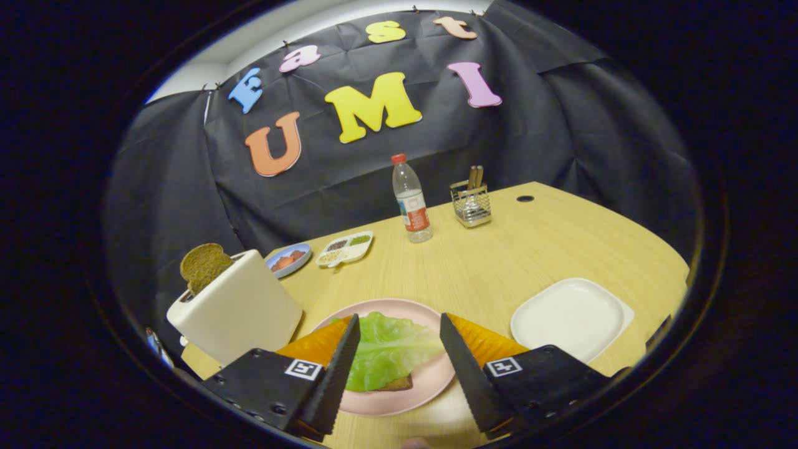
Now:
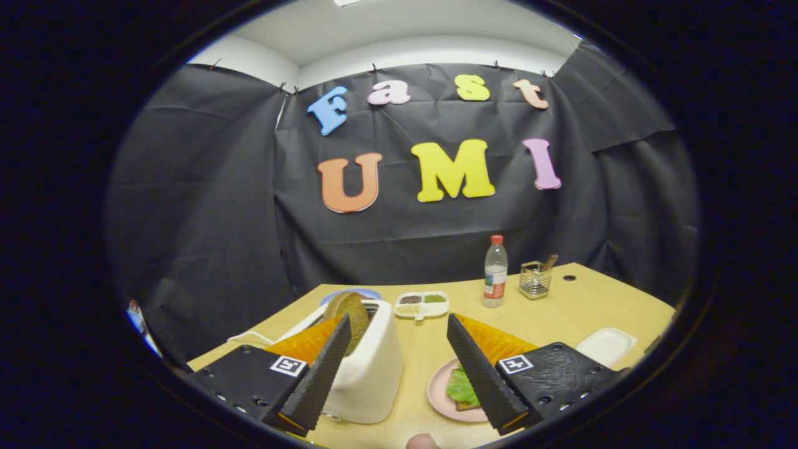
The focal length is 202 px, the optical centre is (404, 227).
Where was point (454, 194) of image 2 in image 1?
[377, 128]
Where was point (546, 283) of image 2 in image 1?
[486, 205]
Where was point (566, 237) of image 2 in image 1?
[522, 155]
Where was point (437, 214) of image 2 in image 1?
[363, 151]
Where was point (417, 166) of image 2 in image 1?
[333, 111]
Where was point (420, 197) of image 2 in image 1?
[342, 139]
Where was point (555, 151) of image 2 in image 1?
[489, 73]
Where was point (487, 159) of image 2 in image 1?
[408, 88]
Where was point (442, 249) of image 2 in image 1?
[376, 187]
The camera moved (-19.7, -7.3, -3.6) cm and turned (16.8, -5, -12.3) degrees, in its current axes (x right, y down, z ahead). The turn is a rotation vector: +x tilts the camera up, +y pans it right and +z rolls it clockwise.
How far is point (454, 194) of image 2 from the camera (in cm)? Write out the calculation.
Same point in image 1: (377, 128)
Lens distortion: too large to triangulate
Depth ≈ 88.3 cm
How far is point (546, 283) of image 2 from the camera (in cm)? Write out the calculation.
Same point in image 1: (486, 205)
Lens distortion: too large to triangulate
Depth ≈ 47.3 cm
